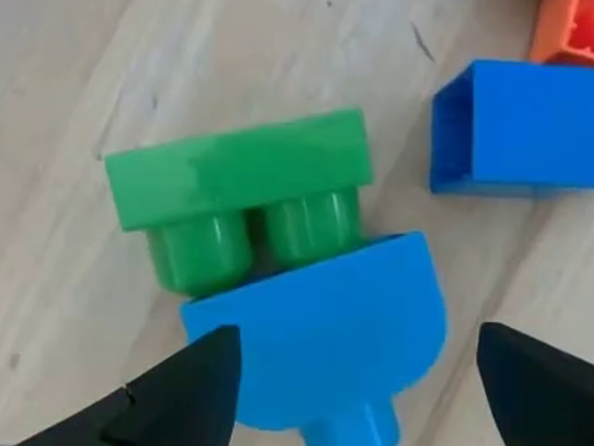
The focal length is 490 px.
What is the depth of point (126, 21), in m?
0.145
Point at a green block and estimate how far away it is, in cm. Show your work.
Position in the image: (287, 168)
Opposite edges: (128, 231), (369, 181)
Size in pixels = √((369 - 128)² + (231 - 181)²) = 246 px
True size ≈ 6.2 cm
Distance from the camera = focal length · true size / size in pixels = 490 · 6.2 / 246 = 12.3 cm
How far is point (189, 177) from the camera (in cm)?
12.1
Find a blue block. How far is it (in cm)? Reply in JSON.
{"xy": [339, 319], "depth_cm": 12.2}
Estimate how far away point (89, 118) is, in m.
0.145
